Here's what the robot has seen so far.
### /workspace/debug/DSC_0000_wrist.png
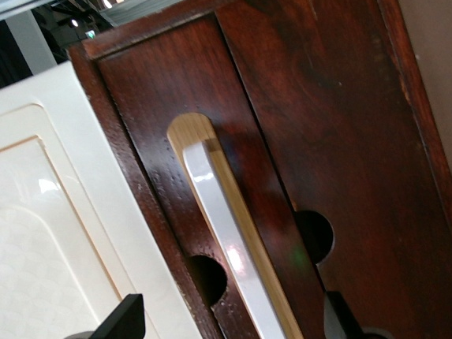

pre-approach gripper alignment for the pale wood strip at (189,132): left: 3.0 cm, up: 7.9 cm
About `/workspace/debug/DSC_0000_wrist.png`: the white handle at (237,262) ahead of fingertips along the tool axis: 2.1 cm
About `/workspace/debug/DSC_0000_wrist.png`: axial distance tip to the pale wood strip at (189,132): 4.9 cm
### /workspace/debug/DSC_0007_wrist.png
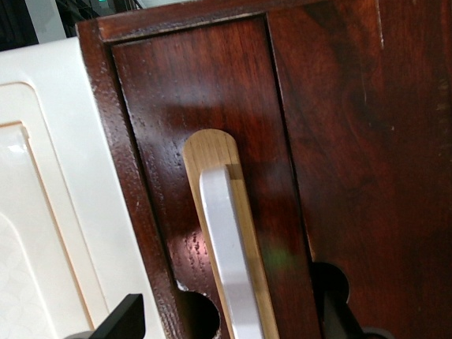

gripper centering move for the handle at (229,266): left: 0.0 cm, up: 1.5 cm
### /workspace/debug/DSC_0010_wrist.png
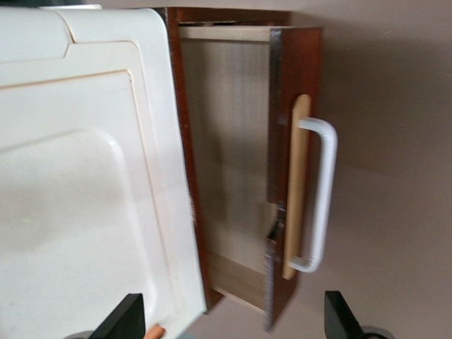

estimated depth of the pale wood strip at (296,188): 29.9 cm
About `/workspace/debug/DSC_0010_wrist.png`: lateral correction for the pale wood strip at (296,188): right
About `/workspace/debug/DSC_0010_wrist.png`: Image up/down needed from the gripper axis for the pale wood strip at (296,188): up
